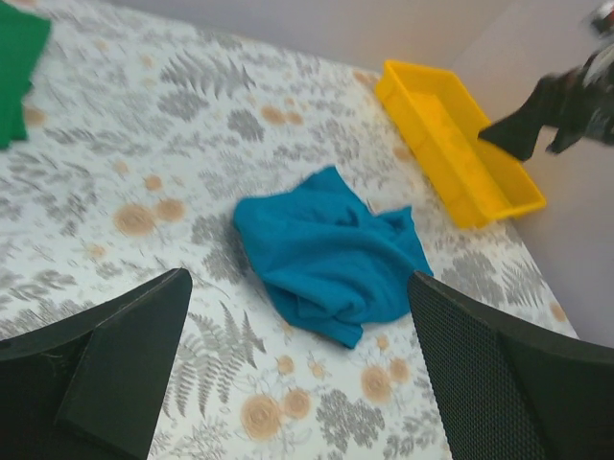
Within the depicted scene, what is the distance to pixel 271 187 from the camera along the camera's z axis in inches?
20.12

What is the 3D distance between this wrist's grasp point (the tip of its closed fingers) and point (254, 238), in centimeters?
25.4

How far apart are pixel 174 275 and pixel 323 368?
1.040 feet

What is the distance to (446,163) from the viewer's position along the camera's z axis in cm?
66.2

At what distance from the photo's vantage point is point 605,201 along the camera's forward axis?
677mm

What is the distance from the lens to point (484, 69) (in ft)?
2.81

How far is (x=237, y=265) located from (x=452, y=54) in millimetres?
788

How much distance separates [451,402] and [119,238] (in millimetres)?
357

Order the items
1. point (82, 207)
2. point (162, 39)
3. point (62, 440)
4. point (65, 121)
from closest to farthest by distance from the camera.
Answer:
point (62, 440)
point (82, 207)
point (65, 121)
point (162, 39)

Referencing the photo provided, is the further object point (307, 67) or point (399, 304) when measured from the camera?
point (307, 67)

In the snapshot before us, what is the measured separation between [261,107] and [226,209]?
209 millimetres

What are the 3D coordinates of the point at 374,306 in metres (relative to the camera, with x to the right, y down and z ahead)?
(0.085, 0.083, 0.428)

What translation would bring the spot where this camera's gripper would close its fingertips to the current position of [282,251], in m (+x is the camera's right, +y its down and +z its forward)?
(-0.017, 0.001, 0.249)

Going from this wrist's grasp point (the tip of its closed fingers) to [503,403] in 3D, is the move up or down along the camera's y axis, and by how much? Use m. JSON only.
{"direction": "down", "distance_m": 0.018}

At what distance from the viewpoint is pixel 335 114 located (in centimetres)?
66.8

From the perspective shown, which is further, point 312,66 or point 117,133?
point 312,66

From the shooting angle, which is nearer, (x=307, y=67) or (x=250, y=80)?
(x=250, y=80)

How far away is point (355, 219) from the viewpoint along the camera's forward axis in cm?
45.4

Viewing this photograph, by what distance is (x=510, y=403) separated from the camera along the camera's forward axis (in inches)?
2.98

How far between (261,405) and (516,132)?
1.400 feet

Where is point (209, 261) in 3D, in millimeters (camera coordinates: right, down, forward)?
(-99, 30, 413)

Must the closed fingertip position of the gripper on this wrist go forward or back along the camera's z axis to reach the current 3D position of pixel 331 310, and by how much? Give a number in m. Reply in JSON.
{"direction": "forward", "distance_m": 0.243}

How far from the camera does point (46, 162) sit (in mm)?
383

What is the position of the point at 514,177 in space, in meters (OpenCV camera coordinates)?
(0.455, -0.118, 0.788)

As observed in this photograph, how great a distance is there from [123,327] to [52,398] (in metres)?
0.03

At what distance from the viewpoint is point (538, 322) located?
0.64 metres

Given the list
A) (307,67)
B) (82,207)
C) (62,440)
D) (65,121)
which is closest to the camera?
(62,440)
